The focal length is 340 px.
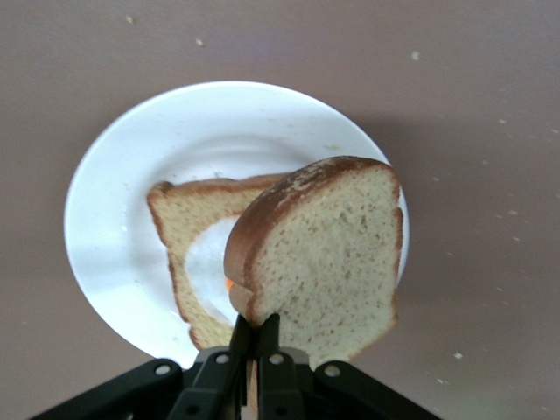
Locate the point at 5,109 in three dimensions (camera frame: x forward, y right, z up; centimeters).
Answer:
(21.0, -17.3, 6.4)

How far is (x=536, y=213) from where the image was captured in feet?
0.871

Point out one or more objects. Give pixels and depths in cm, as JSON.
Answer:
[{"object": "egg-topped bread slice", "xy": [189, 236], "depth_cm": 23.0}]

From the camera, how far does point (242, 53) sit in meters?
0.206

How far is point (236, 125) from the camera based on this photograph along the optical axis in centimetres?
20.4

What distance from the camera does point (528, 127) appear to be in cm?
23.6

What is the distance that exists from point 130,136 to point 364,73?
0.485 feet

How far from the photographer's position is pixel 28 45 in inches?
7.73

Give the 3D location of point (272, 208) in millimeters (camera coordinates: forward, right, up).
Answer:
(141, -4, 1)

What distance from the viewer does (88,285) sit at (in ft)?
0.745

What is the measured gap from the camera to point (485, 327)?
0.313 m

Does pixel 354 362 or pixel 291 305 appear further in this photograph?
pixel 354 362

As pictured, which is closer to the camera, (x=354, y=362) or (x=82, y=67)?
(x=82, y=67)

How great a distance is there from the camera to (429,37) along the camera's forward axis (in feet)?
0.683

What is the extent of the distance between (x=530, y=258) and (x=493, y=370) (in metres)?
0.133

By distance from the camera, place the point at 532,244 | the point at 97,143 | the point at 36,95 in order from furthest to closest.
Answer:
the point at 532,244 > the point at 36,95 > the point at 97,143

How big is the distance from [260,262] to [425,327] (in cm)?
23.5

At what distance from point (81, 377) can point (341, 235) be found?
0.962 feet
